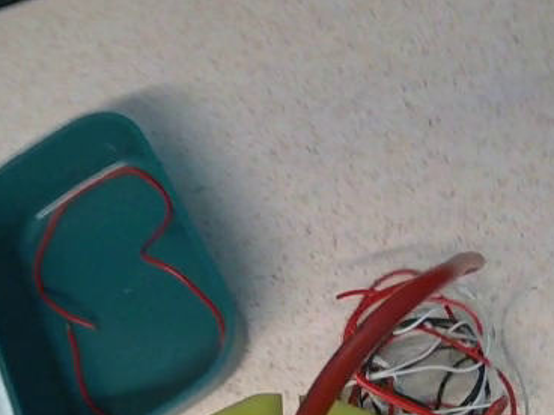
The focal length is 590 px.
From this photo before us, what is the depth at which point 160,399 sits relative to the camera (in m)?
0.431

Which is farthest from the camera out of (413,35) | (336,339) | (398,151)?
(413,35)

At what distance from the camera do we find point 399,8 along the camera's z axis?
516 mm

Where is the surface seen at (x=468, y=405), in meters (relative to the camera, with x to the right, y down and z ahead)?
(0.124, 0.128, 0.377)

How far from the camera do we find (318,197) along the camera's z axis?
0.465 metres

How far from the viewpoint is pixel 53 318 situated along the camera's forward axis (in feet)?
1.564

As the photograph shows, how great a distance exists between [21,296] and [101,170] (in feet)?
0.405

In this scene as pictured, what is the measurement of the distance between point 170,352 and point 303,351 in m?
0.101

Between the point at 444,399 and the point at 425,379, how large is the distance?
1.7 centimetres

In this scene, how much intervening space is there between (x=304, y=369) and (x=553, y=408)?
6.43 inches

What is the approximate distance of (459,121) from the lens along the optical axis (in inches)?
18.12

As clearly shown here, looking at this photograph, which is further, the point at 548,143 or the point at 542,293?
the point at 548,143

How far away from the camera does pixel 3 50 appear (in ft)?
2.037

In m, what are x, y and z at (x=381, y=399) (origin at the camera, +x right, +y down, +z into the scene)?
(0.068, 0.124, 0.380)

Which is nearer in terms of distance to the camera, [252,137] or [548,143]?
[548,143]

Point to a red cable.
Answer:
[383,315]

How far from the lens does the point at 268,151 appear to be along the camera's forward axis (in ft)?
1.619

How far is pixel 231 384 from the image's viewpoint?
1.395 feet
